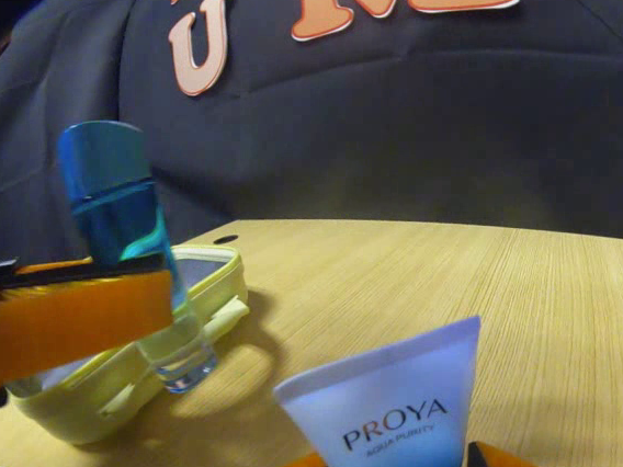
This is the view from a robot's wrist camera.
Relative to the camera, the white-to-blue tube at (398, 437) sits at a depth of 3 inches.
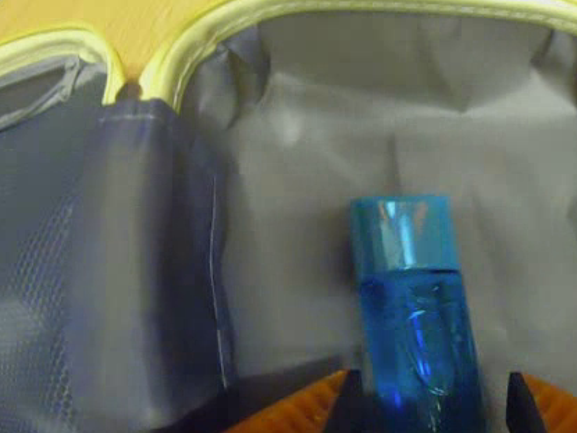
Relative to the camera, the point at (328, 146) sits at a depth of 9 inches.
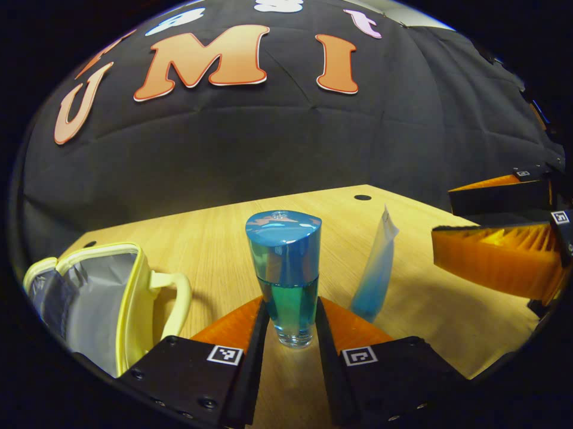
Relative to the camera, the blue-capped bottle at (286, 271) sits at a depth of 4 inches.
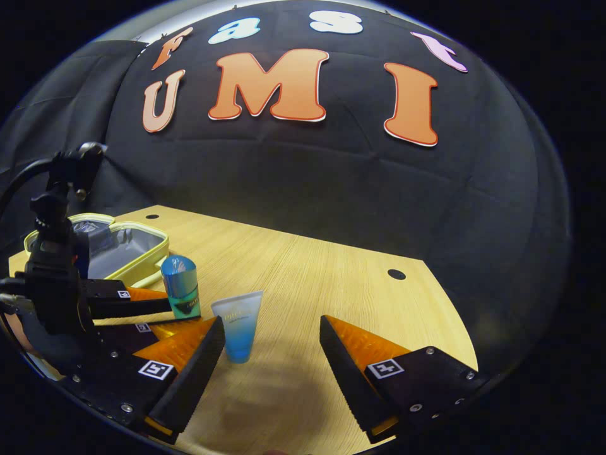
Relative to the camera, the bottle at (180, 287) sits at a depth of 6 inches.
